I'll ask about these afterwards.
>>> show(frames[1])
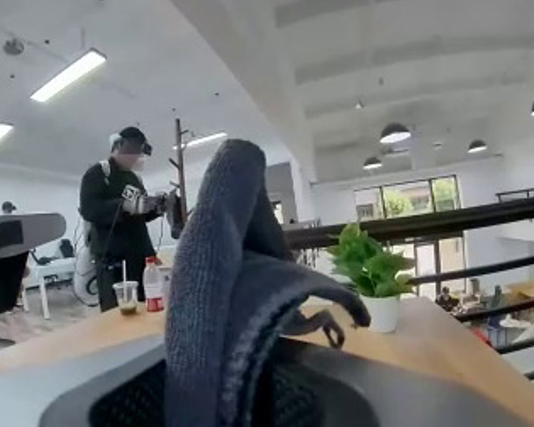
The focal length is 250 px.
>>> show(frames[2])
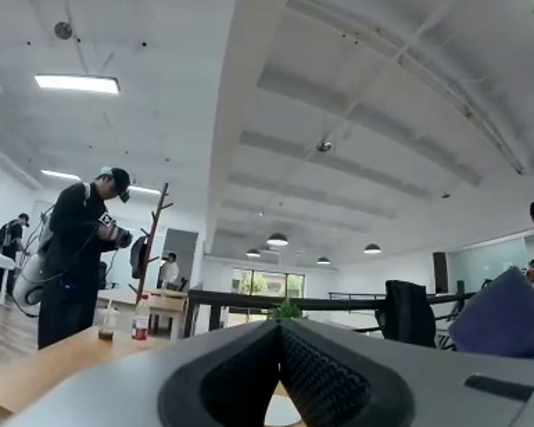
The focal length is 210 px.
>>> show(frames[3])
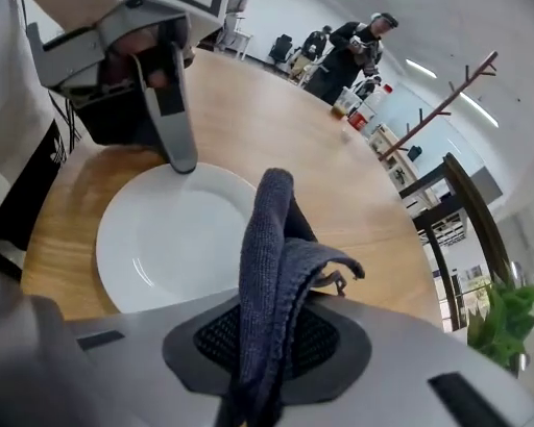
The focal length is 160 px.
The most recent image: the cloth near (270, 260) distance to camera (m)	0.08
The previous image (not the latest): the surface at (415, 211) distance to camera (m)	5.75
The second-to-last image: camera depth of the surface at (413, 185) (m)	4.87
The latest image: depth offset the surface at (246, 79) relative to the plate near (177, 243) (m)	0.24
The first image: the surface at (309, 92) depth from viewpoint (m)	4.91
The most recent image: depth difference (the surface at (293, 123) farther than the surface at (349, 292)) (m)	0.15
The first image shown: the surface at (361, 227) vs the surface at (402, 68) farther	surface at (402, 68)
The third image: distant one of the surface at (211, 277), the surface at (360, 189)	surface at (360, 189)
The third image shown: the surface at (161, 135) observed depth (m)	0.10
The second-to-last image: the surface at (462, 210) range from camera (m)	4.62
